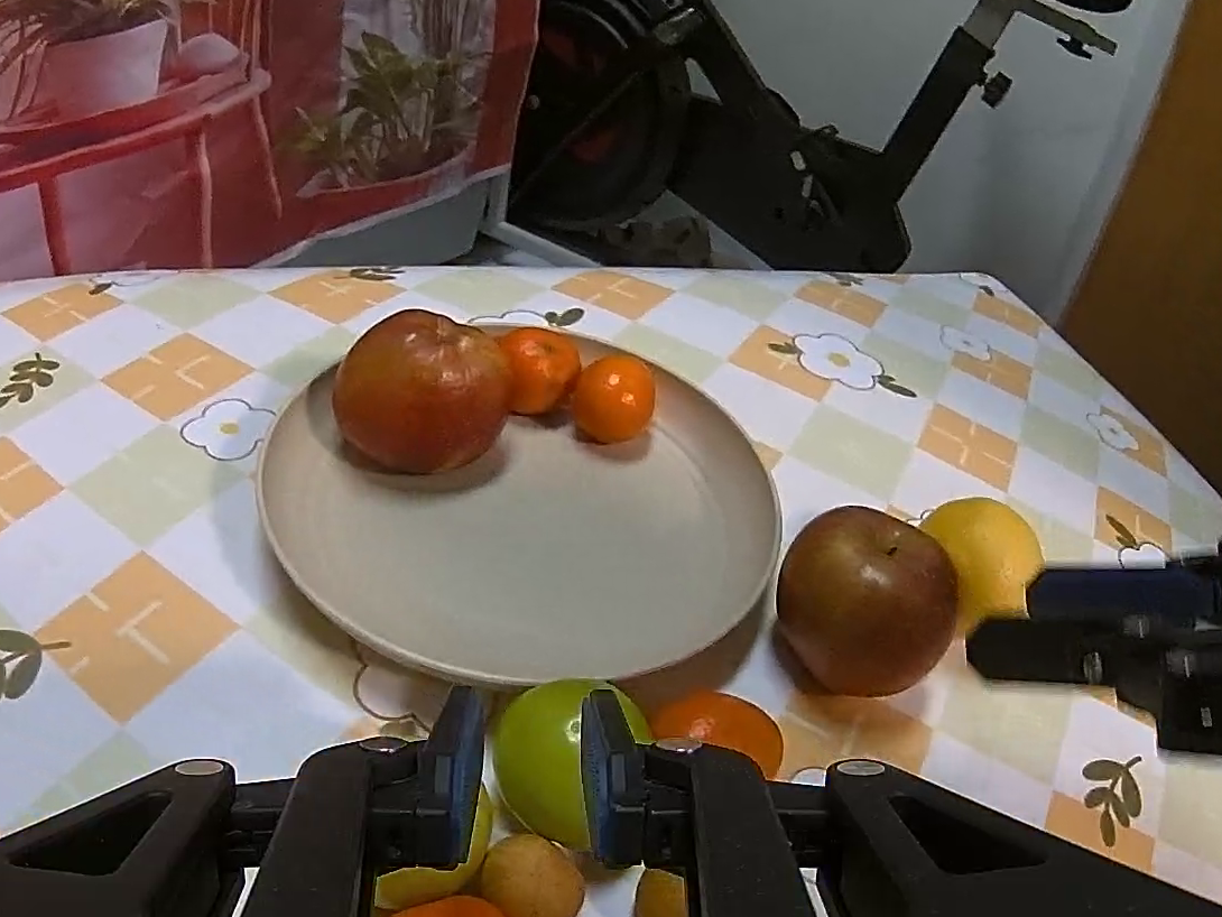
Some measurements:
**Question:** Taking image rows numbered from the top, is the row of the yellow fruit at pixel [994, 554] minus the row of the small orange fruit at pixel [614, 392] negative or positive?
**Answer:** positive

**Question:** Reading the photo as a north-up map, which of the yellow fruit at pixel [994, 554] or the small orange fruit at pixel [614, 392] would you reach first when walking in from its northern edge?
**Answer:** the small orange fruit

